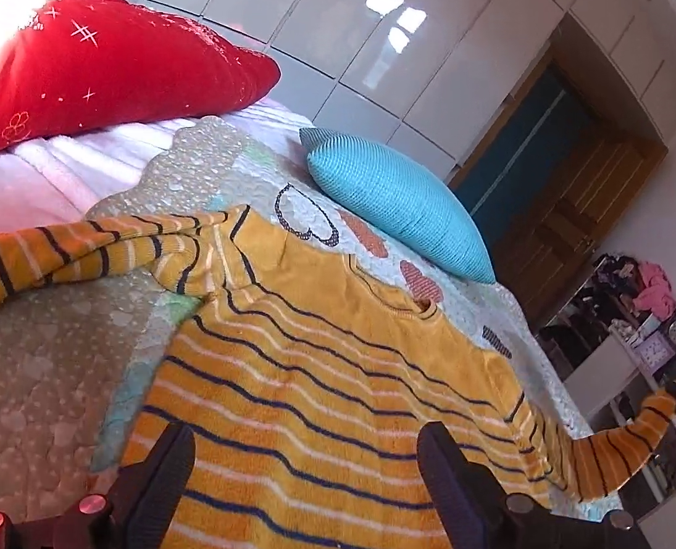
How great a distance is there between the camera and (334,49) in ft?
5.914

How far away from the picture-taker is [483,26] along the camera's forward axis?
1.728 metres

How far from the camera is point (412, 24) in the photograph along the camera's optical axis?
1738 millimetres

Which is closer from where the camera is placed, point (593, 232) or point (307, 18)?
point (307, 18)

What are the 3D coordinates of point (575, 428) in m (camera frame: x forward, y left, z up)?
(0.530, -0.425, -0.250)

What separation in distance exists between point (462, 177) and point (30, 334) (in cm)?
301.1

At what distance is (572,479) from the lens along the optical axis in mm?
373

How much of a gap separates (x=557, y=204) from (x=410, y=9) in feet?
6.529

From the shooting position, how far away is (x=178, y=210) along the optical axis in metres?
0.366

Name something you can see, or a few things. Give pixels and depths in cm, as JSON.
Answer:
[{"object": "turquoise pillow", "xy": [397, 202], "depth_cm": 63.8}, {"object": "quilted bed cover", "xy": [21, 405], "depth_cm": 13.0}, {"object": "yellow sweater", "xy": [329, 436], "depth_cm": 23.5}]

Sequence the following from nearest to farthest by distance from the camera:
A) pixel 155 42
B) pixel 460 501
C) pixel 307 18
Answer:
1. pixel 460 501
2. pixel 155 42
3. pixel 307 18

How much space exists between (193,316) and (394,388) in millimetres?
177

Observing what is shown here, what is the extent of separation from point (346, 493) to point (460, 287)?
0.595 meters

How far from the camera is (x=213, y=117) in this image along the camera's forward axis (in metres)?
0.665

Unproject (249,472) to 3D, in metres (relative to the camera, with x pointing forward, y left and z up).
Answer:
(0.174, 0.045, -0.102)

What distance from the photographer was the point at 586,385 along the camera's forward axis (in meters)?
1.538

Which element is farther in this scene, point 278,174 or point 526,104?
point 526,104

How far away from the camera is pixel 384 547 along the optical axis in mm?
181
